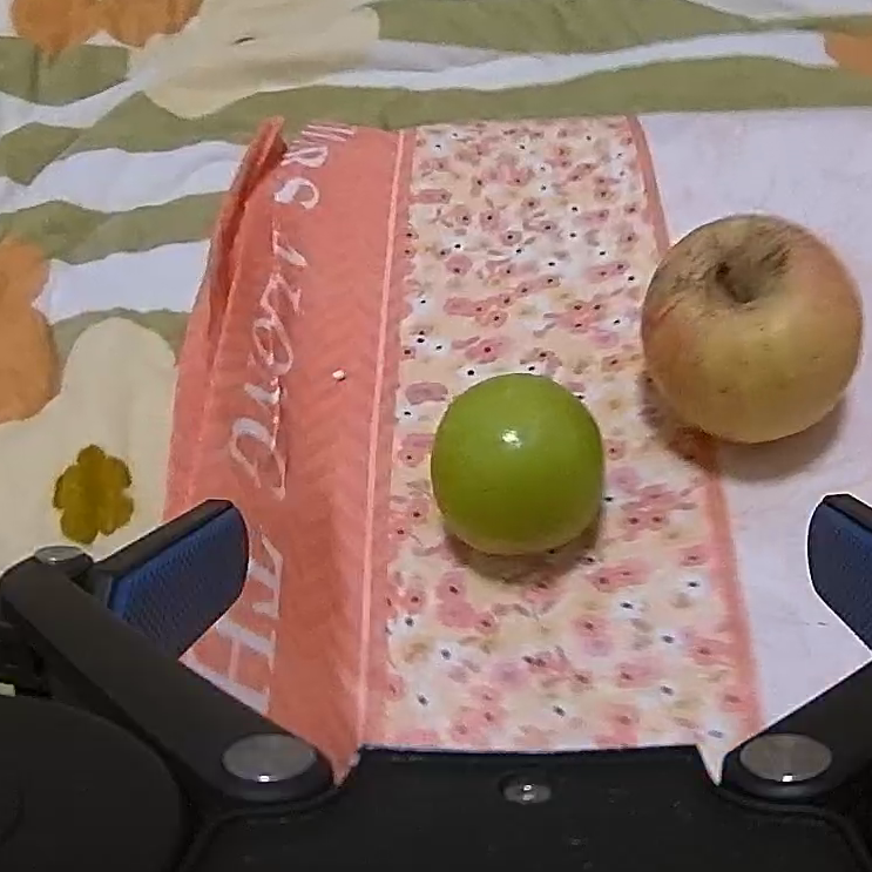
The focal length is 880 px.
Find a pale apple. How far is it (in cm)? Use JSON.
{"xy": [749, 311], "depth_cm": 25.3}
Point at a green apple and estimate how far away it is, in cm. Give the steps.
Position in the image: (514, 448)
Edge pixels: (517, 373), (517, 554)
Size in pixels = 554 − 373 = 181 px
True size ≈ 5.2 cm
Depth = focal length × true size / size in pixels = 880 × 5.2 / 181 = 25.3 cm
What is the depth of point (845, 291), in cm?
25.7
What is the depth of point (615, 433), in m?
0.295
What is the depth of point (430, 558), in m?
0.266
